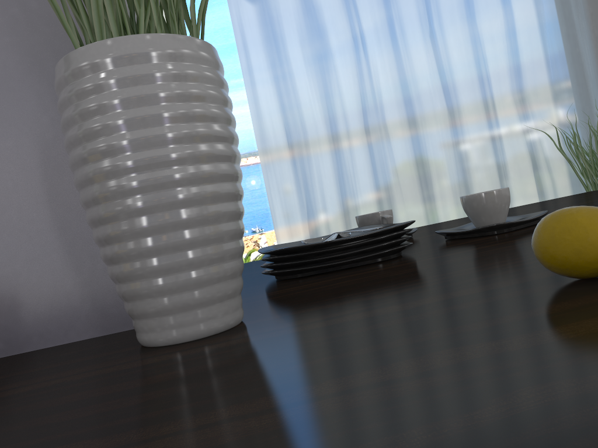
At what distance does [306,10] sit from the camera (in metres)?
3.55

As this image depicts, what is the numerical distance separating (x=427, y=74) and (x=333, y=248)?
3232 millimetres

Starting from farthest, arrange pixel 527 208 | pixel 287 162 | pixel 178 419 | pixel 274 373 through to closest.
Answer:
1. pixel 287 162
2. pixel 527 208
3. pixel 274 373
4. pixel 178 419

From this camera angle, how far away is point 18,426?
28 centimetres

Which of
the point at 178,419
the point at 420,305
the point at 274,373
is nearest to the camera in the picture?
the point at 178,419

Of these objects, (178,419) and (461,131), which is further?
(461,131)

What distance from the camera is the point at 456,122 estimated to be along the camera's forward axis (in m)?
3.68

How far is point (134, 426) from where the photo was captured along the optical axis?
0.79ft

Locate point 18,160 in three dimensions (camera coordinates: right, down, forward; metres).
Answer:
(-0.30, -0.07, 0.55)

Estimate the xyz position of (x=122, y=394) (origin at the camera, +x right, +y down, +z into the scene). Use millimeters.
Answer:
(-104, 100, 304)

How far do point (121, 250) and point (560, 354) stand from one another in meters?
0.32

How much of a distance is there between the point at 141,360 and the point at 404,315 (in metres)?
0.20

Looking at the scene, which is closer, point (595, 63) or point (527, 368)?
point (527, 368)

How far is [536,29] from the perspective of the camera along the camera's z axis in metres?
3.70

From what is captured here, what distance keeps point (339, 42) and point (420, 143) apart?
902 millimetres

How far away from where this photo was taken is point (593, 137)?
3.73 meters

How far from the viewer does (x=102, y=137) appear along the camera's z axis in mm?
399

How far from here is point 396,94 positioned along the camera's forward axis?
141 inches

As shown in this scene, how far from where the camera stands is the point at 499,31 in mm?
3663

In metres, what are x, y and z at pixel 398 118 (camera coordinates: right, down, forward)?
(0.69, -0.73, 3.58)

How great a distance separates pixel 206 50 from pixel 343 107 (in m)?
3.26

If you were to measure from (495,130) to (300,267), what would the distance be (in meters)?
3.37

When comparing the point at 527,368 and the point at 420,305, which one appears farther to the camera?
the point at 420,305
